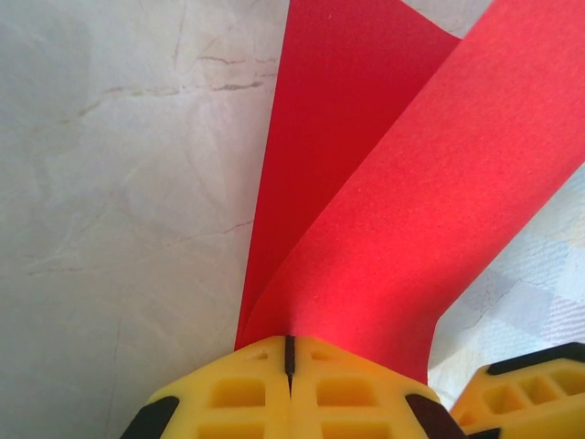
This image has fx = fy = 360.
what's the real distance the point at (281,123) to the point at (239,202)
~2 cm.
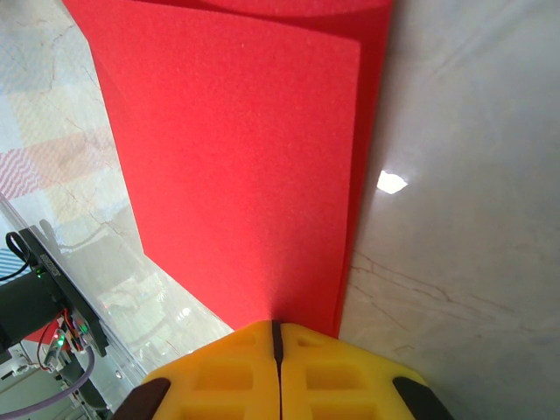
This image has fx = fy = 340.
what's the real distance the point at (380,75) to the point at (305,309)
~5 cm.
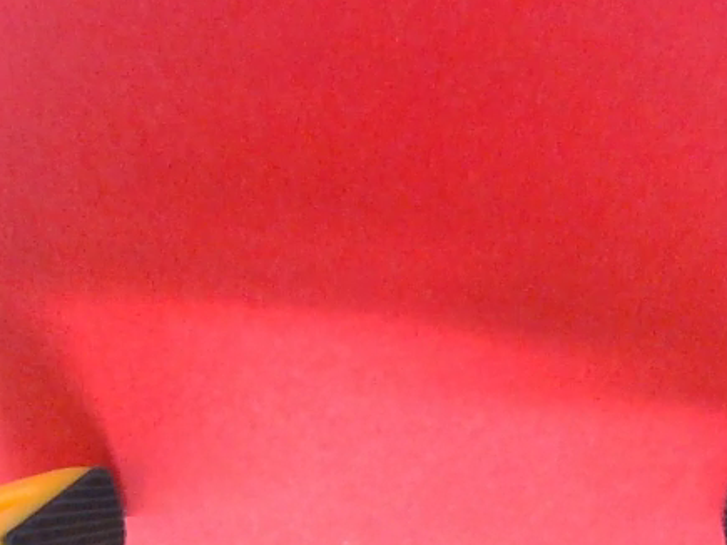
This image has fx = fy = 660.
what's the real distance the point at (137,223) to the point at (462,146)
~4 cm.
